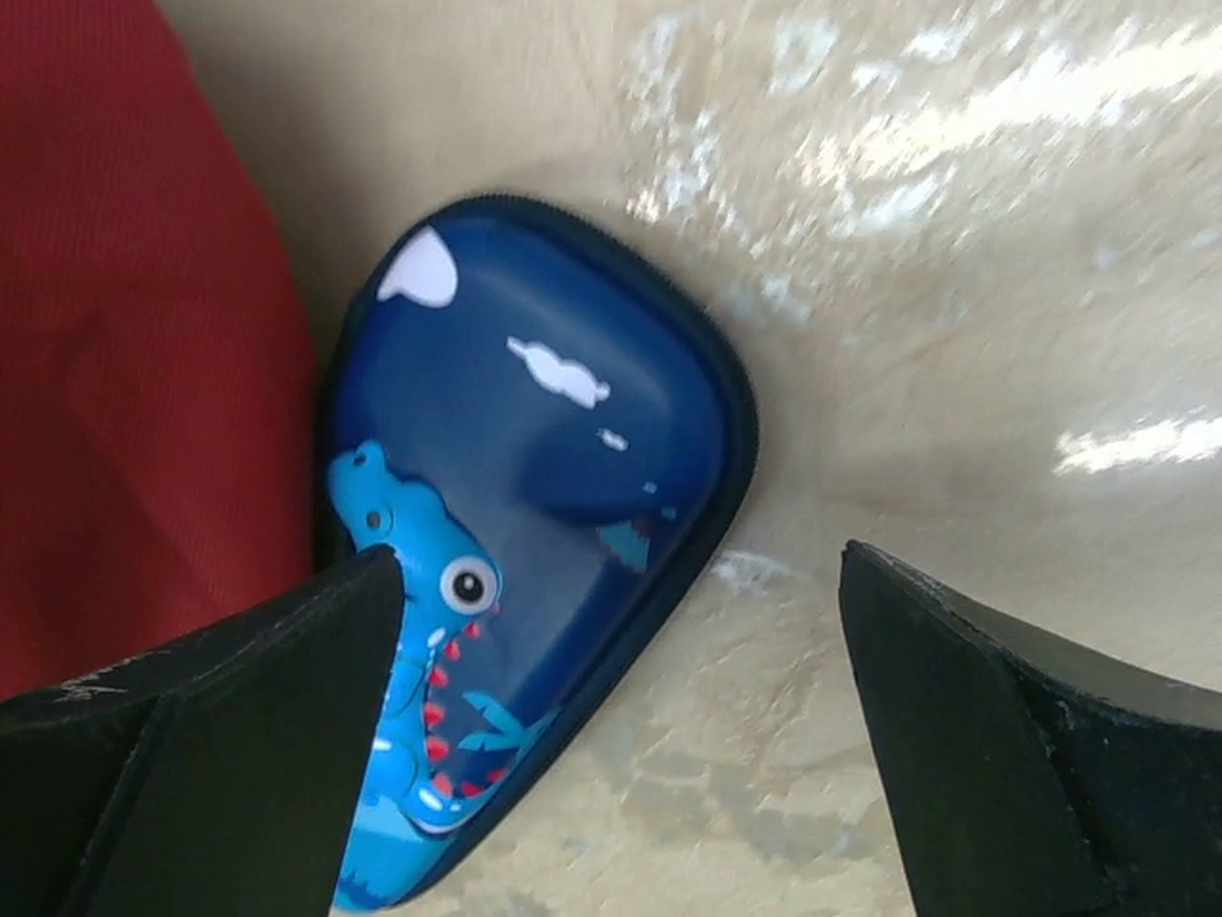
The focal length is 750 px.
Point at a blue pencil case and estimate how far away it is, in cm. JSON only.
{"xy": [554, 440], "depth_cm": 15.7}
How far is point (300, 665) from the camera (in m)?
0.102
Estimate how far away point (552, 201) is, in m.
0.185
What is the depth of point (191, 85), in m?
0.163
